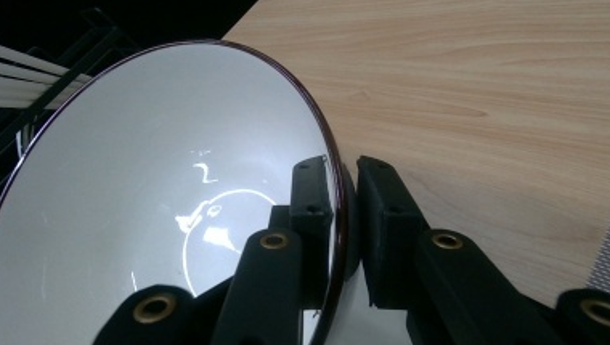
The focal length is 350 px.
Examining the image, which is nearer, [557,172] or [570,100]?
[557,172]

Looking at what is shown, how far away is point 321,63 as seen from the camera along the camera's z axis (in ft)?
1.16

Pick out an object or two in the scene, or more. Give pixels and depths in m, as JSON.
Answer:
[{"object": "bowl", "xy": [127, 188], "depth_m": 0.188}]

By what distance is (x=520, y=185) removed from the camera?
0.611 feet

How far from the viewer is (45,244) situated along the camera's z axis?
0.17 metres

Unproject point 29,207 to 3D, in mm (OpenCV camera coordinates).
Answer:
(-131, 17, 166)

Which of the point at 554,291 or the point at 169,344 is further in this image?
the point at 554,291

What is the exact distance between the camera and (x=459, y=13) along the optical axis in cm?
29.5

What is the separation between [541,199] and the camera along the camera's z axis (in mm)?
177

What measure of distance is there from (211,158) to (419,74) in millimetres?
180

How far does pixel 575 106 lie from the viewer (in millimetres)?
198

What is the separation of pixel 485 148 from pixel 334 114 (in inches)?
4.92

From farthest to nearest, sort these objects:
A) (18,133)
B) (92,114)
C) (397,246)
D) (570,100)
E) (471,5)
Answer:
(471,5) > (18,133) > (570,100) > (92,114) > (397,246)

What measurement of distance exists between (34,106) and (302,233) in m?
0.27

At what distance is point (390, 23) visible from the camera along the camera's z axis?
1.102 ft

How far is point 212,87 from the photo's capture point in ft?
0.56

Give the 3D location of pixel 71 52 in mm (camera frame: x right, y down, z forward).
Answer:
(-216, -112, 321)

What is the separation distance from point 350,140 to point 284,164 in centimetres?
11.0
